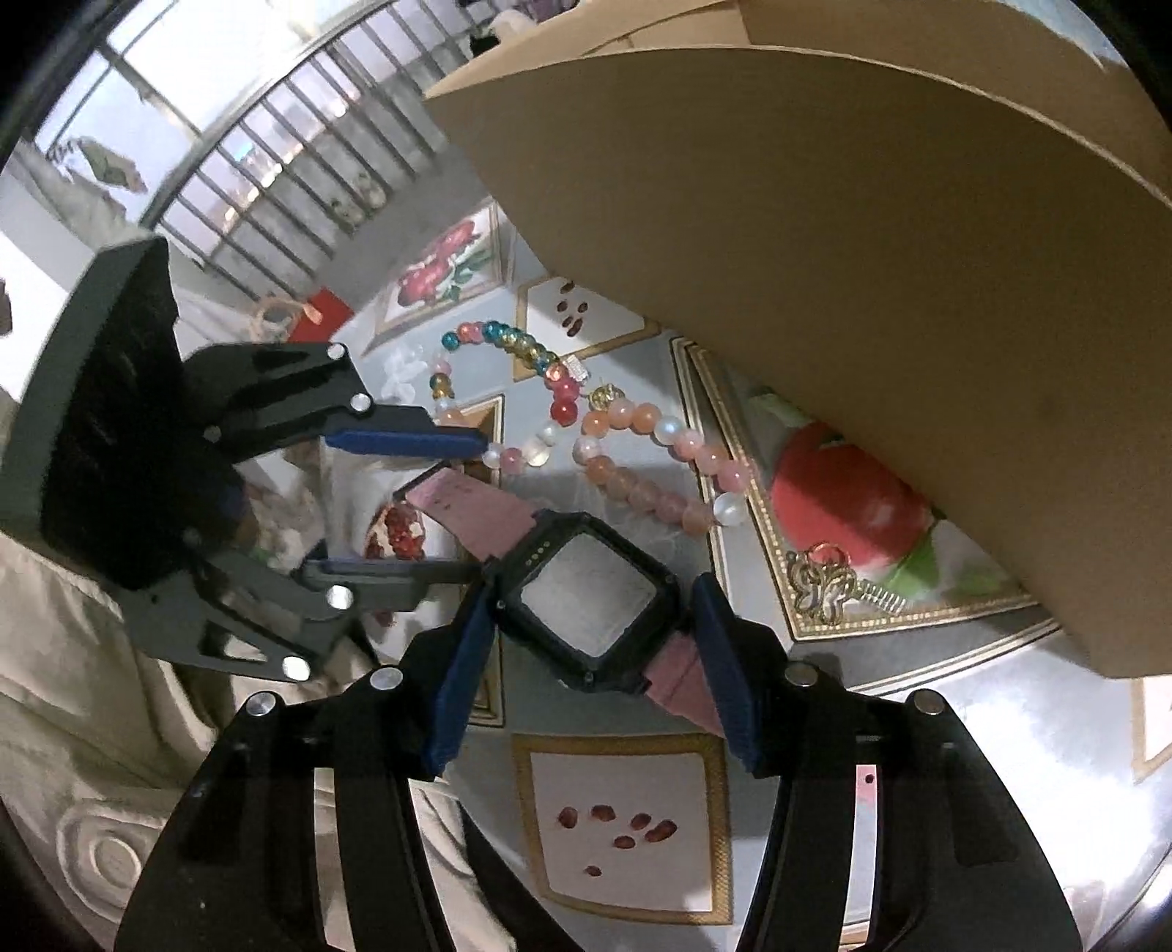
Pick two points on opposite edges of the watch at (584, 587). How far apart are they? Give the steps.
True size ≈ 3.8 cm
Edge pixels: (531, 650), (625, 541)
Size in the image = √((625 - 531)² + (650 - 541)²) = 144 px
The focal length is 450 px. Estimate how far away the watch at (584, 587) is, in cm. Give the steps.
Depth = focal length × true size / size in the image = 450 × 3.8 / 144 = 11.9 cm
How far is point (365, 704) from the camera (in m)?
0.06
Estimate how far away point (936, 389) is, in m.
0.07
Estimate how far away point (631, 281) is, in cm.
14.9
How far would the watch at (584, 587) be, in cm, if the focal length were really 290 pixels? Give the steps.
Depth = focal length × true size / size in the image = 290 × 3.8 / 144 = 7.7 cm
